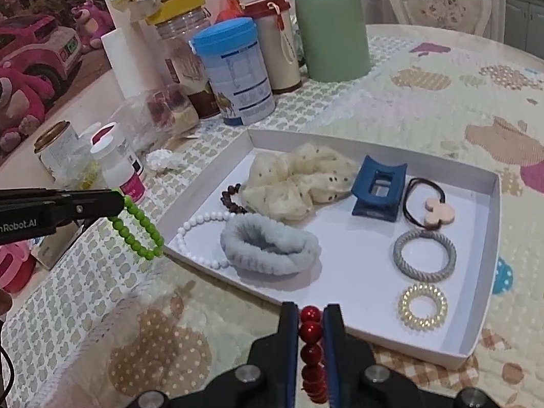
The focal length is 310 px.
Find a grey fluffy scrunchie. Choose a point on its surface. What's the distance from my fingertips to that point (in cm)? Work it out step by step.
Where the fingertips would meet: pixel (307, 318), depth ≈ 12.9 cm
Grey fluffy scrunchie: pixel (258, 243), depth ≈ 27.8 cm
Ahead = object depth − fingertip depth = 27.8 − 12.9 = 14.9 cm
Right of the fingertips ≈ -4.3 cm
Down from the fingertips ≈ -2.6 cm
Distance = √(ahead² + right² + down²) = √(14.9² + (-4.3)² + (-2.6)²) = 15.7 cm
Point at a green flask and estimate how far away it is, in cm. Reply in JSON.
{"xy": [329, 5], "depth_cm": 44.8}
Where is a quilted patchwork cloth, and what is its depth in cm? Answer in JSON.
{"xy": [116, 324], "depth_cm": 29.1}
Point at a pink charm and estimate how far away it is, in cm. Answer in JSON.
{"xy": [436, 213], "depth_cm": 29.7}
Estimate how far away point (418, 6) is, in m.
1.087
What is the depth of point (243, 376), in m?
0.074
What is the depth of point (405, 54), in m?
0.608
